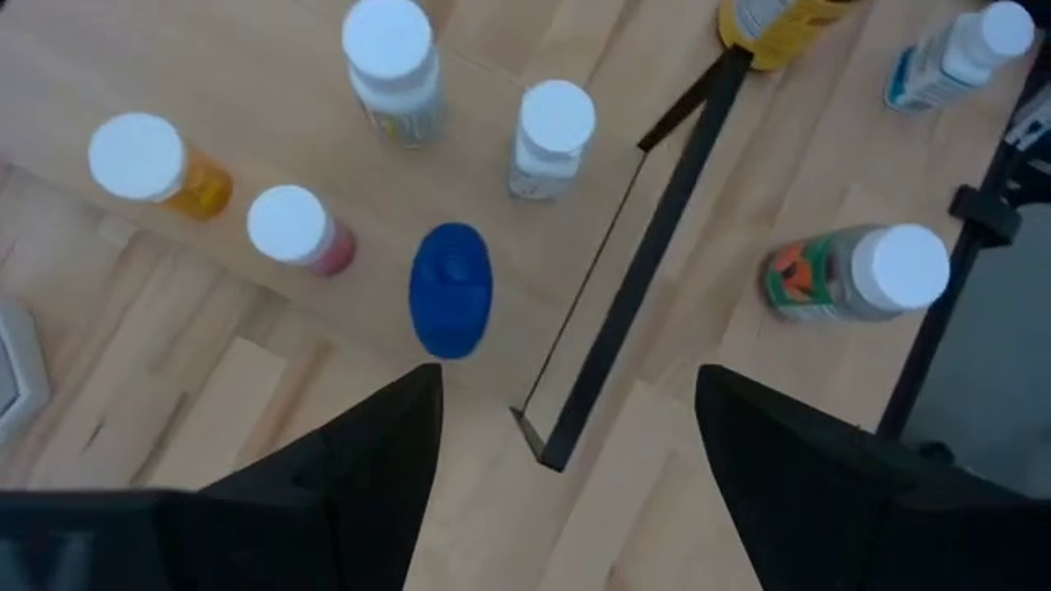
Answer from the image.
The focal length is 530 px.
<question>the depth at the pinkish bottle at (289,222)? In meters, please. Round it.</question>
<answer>0.26 m.</answer>
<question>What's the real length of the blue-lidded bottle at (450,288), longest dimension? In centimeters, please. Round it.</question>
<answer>7 cm.</answer>
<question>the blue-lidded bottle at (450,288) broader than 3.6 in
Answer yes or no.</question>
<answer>No.</answer>
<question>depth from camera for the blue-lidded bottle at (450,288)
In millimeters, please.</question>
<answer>256 mm.</answer>
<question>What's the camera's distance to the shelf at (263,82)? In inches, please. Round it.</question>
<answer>13 in.</answer>
